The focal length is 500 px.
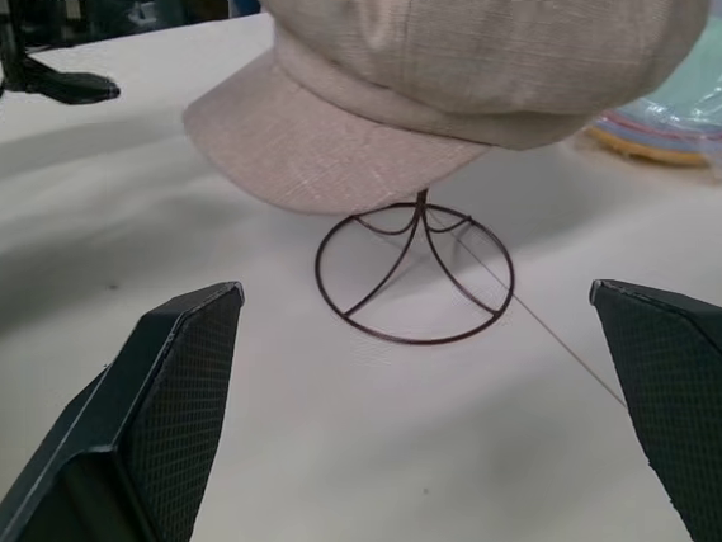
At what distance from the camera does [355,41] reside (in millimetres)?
199

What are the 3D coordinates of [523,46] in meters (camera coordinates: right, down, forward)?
(0.061, -0.084, 0.186)

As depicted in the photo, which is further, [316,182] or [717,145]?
[717,145]

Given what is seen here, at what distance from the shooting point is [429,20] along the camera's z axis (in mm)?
181

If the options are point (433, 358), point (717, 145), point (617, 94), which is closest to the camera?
point (617, 94)

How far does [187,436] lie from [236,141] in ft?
0.668

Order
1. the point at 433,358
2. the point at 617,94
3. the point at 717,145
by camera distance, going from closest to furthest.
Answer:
the point at 617,94 < the point at 433,358 < the point at 717,145

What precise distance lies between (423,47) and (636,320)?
0.137 meters

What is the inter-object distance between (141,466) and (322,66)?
209 millimetres

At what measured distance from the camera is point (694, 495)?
2.96 inches

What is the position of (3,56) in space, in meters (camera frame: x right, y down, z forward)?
(-0.193, -0.116, 0.259)

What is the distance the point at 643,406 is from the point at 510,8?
0.489 ft

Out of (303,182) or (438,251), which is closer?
(303,182)

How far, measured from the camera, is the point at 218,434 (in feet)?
0.280

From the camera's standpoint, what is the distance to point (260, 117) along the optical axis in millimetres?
255

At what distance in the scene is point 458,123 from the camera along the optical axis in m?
0.219

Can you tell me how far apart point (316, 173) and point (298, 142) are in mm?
22

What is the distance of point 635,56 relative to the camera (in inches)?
7.63

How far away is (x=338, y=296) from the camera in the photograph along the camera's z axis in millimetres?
370

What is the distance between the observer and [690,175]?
19.31 inches

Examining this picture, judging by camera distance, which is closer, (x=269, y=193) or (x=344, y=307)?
(x=269, y=193)

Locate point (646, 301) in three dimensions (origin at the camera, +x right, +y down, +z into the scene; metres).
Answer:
(0.049, 0.005, 0.087)

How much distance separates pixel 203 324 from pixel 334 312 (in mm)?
282
